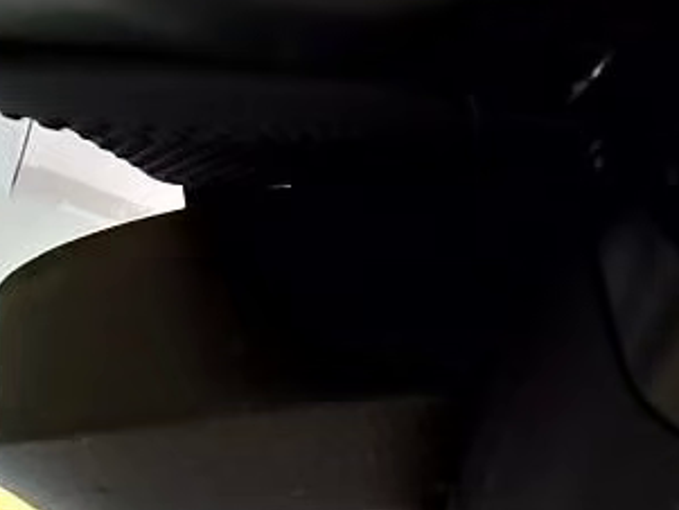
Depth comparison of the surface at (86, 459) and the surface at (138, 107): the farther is the surface at (86, 459).
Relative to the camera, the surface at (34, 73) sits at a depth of 0.066m.
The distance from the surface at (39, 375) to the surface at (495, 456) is 0.072m.
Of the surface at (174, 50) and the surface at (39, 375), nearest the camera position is the surface at (174, 50).
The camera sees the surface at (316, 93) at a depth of 0.064m.
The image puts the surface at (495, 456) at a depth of 0.077m.
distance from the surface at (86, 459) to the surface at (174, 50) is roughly 0.069m
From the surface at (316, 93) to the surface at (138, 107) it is 0.017m.
